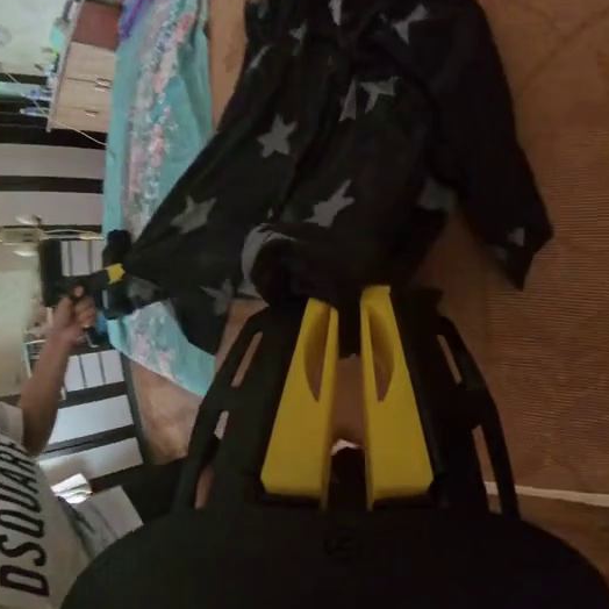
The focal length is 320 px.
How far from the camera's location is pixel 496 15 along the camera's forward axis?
21.2cm

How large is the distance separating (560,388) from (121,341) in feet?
4.71

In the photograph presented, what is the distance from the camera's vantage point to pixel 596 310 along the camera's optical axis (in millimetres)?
204

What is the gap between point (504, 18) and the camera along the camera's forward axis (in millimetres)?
208

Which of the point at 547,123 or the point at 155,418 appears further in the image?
the point at 155,418

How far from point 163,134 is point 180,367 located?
62.9 centimetres

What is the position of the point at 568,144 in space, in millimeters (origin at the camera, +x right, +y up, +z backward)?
(224, 136, -199)

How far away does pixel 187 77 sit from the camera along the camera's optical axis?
665 millimetres

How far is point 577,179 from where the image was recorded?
20.0cm

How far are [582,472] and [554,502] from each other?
0.144ft

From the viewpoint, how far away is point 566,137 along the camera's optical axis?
0.20m

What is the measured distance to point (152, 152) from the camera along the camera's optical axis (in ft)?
2.81

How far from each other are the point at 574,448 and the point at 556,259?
0.17m

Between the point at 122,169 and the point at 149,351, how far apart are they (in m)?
0.73

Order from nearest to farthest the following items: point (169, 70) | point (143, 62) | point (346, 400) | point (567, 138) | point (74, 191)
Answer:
point (567, 138) → point (346, 400) → point (169, 70) → point (143, 62) → point (74, 191)

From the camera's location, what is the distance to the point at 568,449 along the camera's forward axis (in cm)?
21.6

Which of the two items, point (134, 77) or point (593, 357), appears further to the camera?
point (134, 77)

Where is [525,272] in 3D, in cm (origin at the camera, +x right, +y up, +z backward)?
(19.4, 2.7, -24.4)

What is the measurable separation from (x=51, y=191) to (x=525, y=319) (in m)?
3.83

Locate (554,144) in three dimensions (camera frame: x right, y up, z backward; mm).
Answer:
(215, 138, -208)

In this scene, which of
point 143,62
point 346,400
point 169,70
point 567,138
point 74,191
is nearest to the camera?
point 567,138

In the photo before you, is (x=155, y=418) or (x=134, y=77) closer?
(x=134, y=77)

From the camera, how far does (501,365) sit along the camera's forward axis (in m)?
0.27
